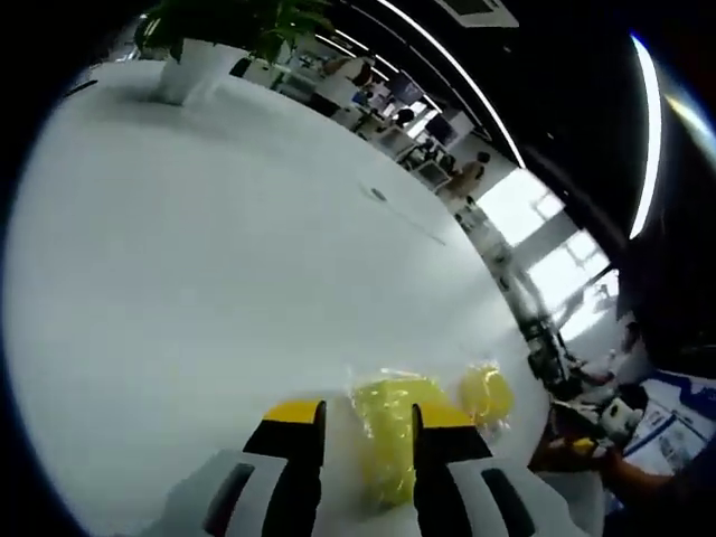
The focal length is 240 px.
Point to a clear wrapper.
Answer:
(386, 431)

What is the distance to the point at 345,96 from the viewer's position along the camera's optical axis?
5.908ft

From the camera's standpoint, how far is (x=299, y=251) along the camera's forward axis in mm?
218

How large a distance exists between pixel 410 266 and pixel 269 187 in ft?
0.774

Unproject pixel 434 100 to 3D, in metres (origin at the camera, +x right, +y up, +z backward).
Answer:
(1.843, 5.505, -4.922)

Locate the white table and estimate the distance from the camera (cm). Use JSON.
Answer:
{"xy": [224, 280], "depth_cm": 14.6}

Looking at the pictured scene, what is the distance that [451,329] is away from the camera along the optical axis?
34.5 cm

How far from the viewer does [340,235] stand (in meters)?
0.284

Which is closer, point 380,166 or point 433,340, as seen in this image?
point 433,340

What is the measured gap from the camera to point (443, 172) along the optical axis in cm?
275.2

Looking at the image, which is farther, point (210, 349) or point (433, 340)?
point (433, 340)

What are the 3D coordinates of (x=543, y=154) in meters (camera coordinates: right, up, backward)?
(3.328, 2.649, -3.055)

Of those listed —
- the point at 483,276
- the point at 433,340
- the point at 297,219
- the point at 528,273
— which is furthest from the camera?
the point at 528,273

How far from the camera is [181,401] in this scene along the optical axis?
0.282ft

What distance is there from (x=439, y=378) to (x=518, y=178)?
595.9 cm

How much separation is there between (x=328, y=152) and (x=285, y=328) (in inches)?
17.47

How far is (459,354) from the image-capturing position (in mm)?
320

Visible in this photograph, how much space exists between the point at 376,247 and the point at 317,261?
0.122 metres

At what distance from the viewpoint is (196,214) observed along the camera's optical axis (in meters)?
0.153
